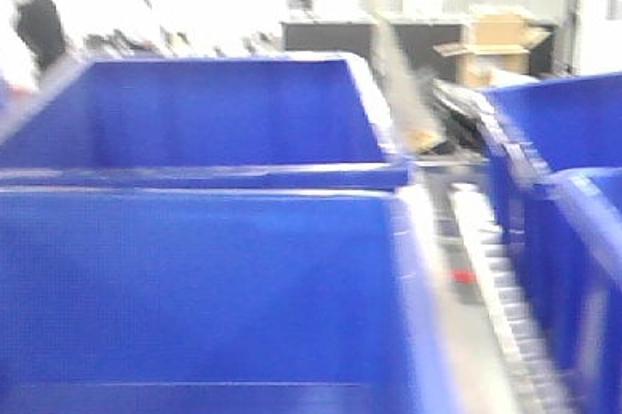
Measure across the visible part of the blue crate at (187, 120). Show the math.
True span ~ 34.2 cm
Edges: (1, 119), (391, 122)
Span in pixels = sqrt((391 - 1)**2 + (122 - 119)**2) = 390 px
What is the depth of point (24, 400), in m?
0.59
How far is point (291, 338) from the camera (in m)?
0.59
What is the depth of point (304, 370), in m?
0.60
